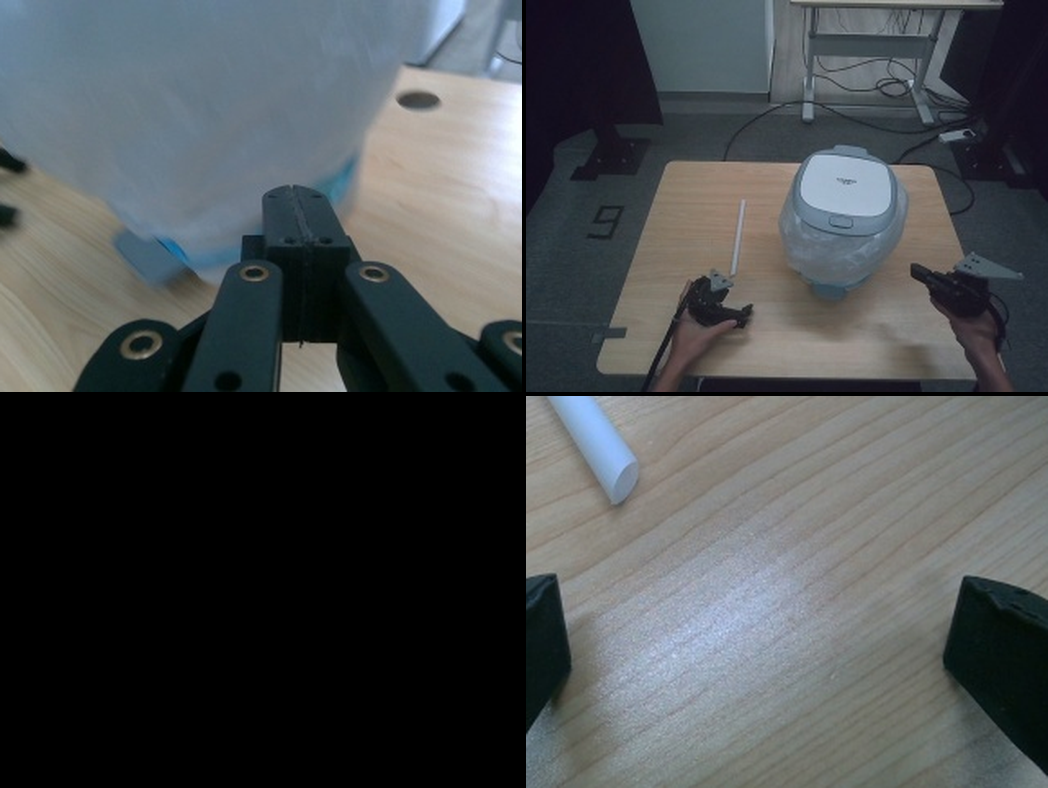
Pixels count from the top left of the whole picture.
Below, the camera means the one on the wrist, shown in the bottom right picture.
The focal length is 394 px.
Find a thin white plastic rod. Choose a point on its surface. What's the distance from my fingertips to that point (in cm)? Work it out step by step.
Where the fingertips would meet: pixel (767, 603), depth ≈ 11.2 cm
Thin white plastic rod: pixel (588, 434), depth ≈ 11.3 cm
Forward = object depth - fingertip depth = 11.3 - 11.2 = 0.1 cm
Right of the fingertips ≈ -5.2 cm
Down from the fingertips ≈ -4.9 cm
Straight-line distance = √(forward² + right² + down²) = √(0.1² + (-5.2)² + (-4.9)²) = 7.1 cm
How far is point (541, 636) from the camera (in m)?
0.076
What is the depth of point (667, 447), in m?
0.123
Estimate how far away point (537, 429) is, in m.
0.125
